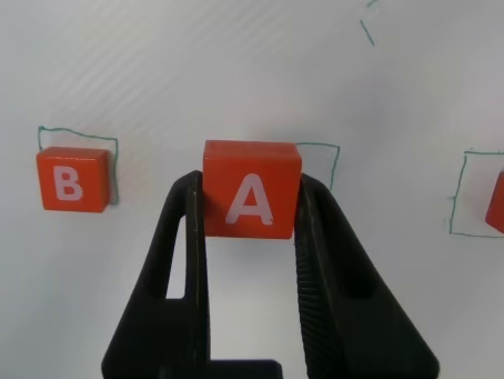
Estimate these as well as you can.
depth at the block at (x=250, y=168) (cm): 10.9
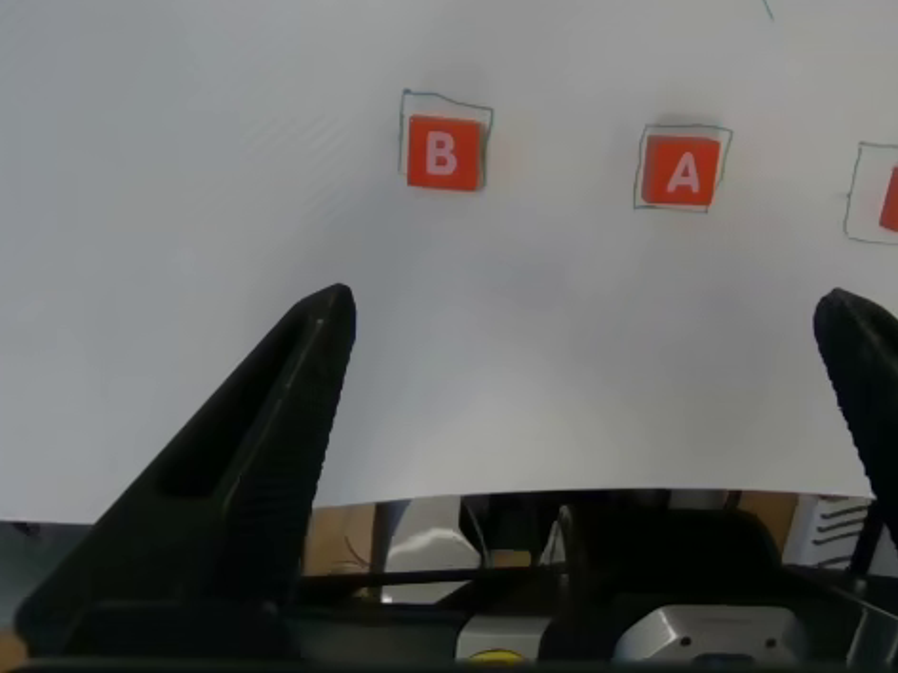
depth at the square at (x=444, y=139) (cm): 26.1
